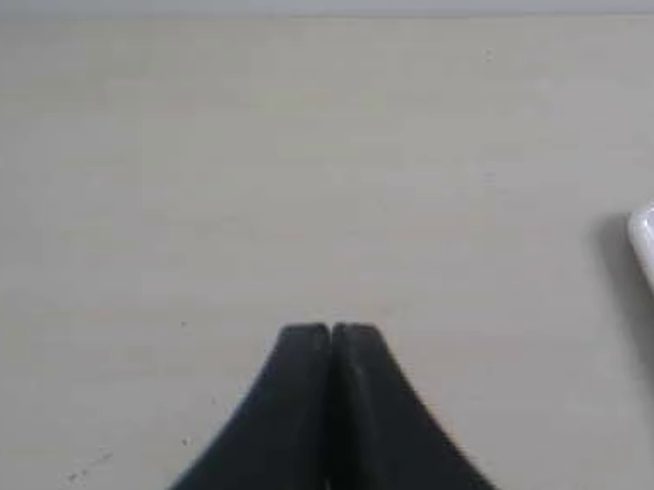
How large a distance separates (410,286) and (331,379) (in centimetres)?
30.2

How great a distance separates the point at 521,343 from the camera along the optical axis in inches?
14.50

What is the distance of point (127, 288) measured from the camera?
0.405 m

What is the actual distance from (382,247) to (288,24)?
0.281 metres

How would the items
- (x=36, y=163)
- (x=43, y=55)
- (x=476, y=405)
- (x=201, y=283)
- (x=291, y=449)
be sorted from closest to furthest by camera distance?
(x=291, y=449), (x=476, y=405), (x=201, y=283), (x=36, y=163), (x=43, y=55)

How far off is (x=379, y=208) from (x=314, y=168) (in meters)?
0.053

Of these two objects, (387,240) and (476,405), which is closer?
(476,405)

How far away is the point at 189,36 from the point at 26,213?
0.228 meters

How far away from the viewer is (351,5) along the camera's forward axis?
0.644 metres

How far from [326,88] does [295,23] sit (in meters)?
0.110

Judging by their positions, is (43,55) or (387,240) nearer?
(387,240)

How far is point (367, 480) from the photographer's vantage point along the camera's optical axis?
81 millimetres

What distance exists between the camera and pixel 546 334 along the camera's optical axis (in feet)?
1.219

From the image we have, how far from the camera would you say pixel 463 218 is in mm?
439

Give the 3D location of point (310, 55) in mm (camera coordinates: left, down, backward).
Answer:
(12, -136, -597)

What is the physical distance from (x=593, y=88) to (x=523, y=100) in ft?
0.164

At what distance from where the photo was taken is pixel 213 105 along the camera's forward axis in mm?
542

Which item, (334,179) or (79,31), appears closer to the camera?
(334,179)

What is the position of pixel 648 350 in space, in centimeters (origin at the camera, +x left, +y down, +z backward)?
(-13.5, 4.4, -36.3)

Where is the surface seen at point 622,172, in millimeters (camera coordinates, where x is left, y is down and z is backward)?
(-164, -41, -469)

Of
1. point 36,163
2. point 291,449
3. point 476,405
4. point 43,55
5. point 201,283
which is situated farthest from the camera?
point 43,55

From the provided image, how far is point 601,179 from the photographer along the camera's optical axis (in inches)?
18.25

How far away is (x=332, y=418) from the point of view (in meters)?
0.097
